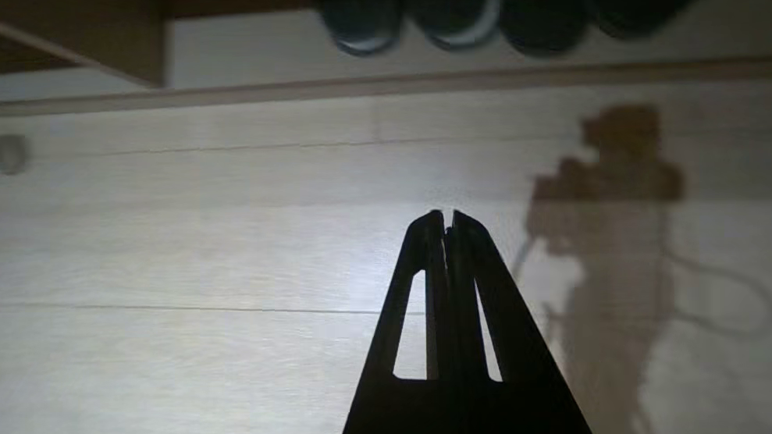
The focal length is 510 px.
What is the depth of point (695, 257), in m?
0.558
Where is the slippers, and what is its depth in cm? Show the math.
Location: (579, 16)
Edge pixels: (502, 11), (587, 17)
Apparent size = √((587 − 502)² + (17 − 11)²) = 85 px
Real size ≈ 8.1 cm
Depth = focal length × real size / apparent size = 510 × 8.1 / 85 = 48.6 cm
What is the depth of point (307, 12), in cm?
54.3
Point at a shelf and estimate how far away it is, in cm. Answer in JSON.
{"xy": [124, 15], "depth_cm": 47.4}
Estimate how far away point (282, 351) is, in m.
0.648
